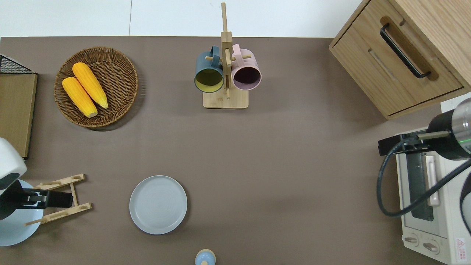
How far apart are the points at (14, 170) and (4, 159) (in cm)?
2.1
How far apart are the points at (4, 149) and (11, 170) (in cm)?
3.3
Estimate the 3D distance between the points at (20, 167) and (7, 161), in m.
0.017
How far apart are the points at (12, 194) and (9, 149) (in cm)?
8.2
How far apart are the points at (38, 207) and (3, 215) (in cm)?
5.9
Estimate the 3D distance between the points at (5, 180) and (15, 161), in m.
0.027
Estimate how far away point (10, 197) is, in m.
0.389
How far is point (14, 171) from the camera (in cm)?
35.1
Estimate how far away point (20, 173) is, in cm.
36.1
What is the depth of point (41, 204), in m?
0.421
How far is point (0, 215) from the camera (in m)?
0.388
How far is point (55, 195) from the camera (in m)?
0.442
